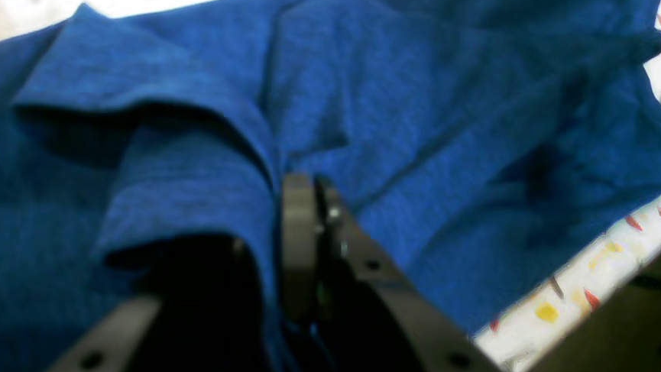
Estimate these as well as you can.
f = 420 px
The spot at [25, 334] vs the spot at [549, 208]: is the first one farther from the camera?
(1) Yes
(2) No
(2) No
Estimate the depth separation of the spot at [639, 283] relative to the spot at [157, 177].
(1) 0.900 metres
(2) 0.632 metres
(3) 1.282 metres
(2) 0.632 metres
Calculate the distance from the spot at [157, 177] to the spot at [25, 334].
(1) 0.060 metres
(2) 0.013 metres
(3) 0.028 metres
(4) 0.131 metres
(1) 0.060 metres
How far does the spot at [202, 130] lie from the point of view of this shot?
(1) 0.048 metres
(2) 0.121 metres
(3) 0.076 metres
(2) 0.121 metres
